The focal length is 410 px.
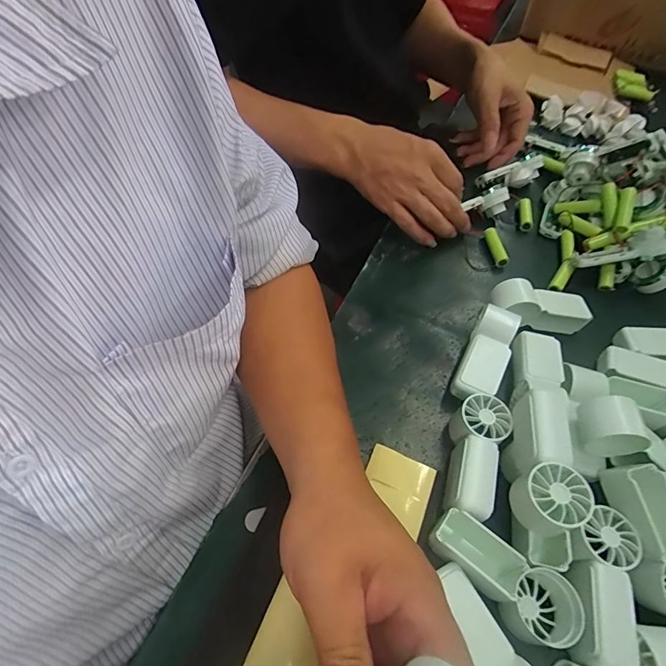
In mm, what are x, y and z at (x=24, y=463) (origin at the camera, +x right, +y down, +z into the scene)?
(-141, 60, 188)

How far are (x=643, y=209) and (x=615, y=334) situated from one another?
0.17m

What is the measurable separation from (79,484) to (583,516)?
279mm

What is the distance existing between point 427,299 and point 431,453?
160 mm

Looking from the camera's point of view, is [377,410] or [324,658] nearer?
[324,658]

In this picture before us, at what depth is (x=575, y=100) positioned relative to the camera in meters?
0.66

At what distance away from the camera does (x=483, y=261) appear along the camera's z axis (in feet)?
1.51

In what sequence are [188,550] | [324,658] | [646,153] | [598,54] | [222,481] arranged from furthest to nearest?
[598,54], [646,153], [222,481], [188,550], [324,658]

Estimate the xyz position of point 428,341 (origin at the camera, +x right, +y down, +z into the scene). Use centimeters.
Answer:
(9.0, 0.8, 38.8)

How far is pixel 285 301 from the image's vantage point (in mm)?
307

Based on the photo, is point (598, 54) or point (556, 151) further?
point (598, 54)

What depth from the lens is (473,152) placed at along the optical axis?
0.56 meters

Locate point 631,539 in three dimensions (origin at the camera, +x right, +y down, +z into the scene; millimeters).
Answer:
(197, 136, 272)

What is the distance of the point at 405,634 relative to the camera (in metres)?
0.18

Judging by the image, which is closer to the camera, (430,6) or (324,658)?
(324,658)

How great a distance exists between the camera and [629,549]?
0.879ft

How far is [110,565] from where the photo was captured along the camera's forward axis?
0.24 meters

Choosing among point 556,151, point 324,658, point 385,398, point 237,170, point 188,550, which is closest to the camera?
point 324,658

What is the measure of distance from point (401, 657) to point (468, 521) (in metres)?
0.11

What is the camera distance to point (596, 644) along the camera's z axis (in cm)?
23.8

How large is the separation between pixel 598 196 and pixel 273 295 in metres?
0.44

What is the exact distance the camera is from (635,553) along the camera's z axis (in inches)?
10.49

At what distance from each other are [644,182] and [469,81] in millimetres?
253
